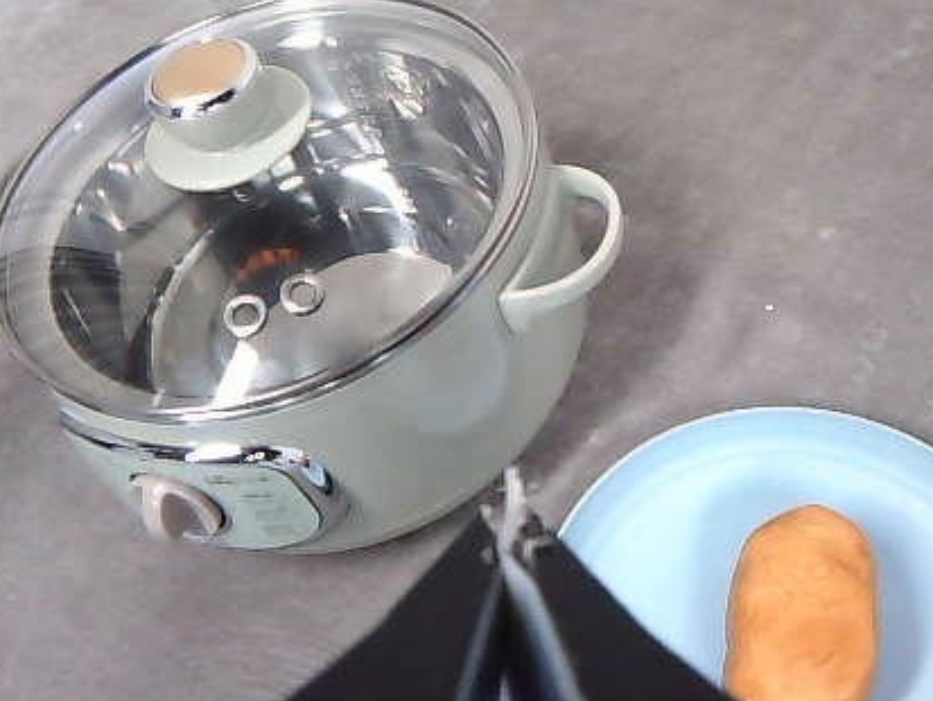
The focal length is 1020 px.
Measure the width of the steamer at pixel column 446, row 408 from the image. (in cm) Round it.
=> 23 cm.
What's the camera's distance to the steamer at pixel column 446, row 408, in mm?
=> 399 mm.
